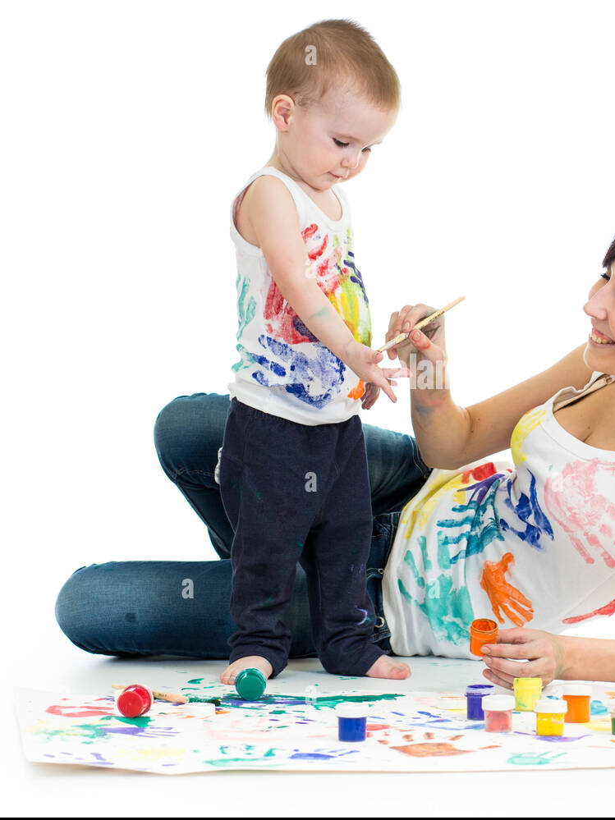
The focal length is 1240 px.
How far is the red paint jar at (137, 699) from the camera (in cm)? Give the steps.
Endpoints: (116, 701), (153, 701)
Physical span ≈ 5.2 cm
Apparent span = 153 − 116 = 37 px
Distance from the camera = focal length × physical span / apparent span = 1240 × 5.2 / 37 = 174.3 cm
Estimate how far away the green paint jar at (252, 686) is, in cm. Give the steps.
Endpoints: (250, 668), (250, 700)
Physical span ≈ 4.9 cm
Apparent span = 700 − 668 = 32 px
Distance from the camera = focal length × physical span / apparent span = 1240 × 4.9 / 32 = 189.9 cm
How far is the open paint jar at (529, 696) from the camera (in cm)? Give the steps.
Endpoints: (528, 677), (527, 711)
Physical span ≈ 5.0 cm
Apparent span = √((528 − 527)² + (711 − 677)²) = 34 px
Distance from the camera = focal length × physical span / apparent span = 1240 × 5.0 / 34 = 182.4 cm
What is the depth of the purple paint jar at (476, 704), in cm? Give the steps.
Endpoints: (479, 683), (479, 720)
Physical span ≈ 5.3 cm
Apparent span = 720 − 683 = 37 px
Distance from the camera = focal length × physical span / apparent span = 1240 × 5.3 / 37 = 177.6 cm
